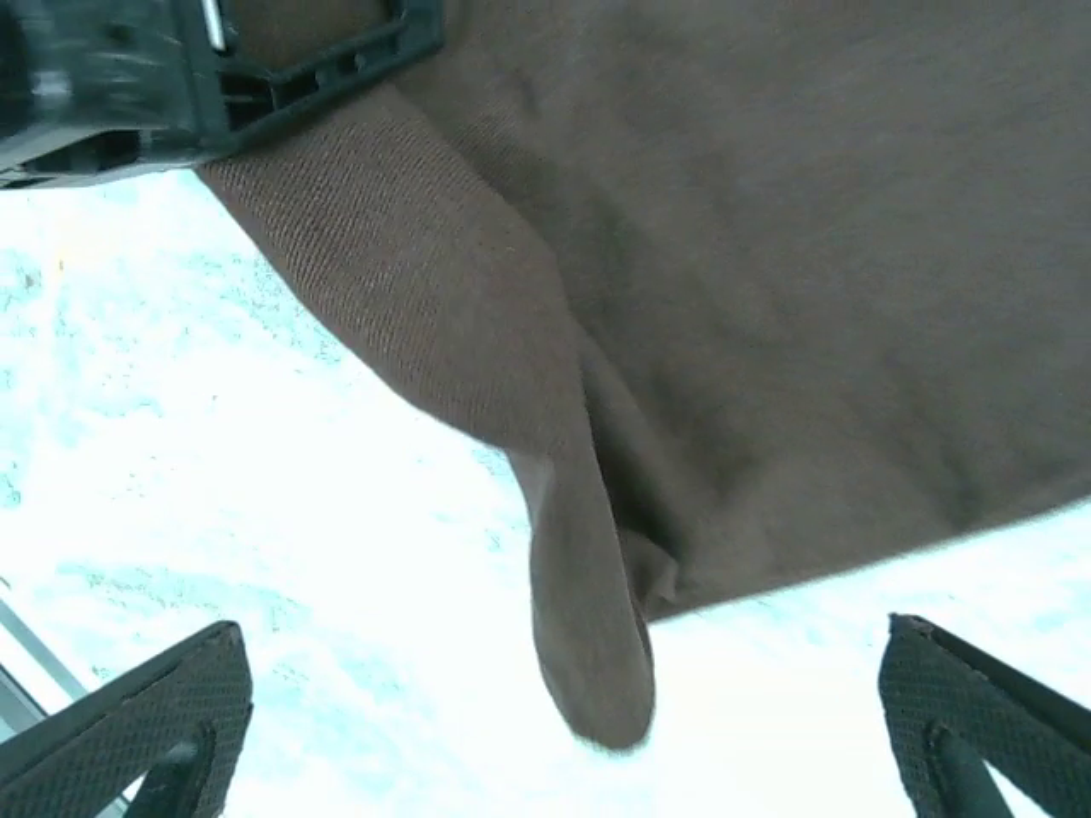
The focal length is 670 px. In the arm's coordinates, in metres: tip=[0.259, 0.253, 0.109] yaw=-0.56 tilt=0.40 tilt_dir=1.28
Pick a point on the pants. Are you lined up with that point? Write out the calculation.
Pants: pixel (767, 256)
Going straight down, the gripper lands at: (600, 509)
Error right in the image ≈ 0.046 m
Error up in the image ≈ 0.071 m
Image right, in the arm's axes = (cos(yaw), sin(yaw)) = (cos(-0.56), sin(-0.56)) = (0.847, -0.531)
Image up, in the arm's axes = (-sin(yaw), cos(yaw)) = (0.531, 0.847)
Move = error right × image right + error up × image up = 0.046 × (0.847, -0.531) + 0.071 × (0.531, 0.847) = (0.077, 0.036) m
Target = tip + move = (0.259, 0.253) + (0.077, 0.036) = (0.336, 0.289) m
Length of the move = √(0.077² + 0.036²) = 0.085 m
Lined up (within 0.02 m)? 0.085 ≥ 0.02, so no
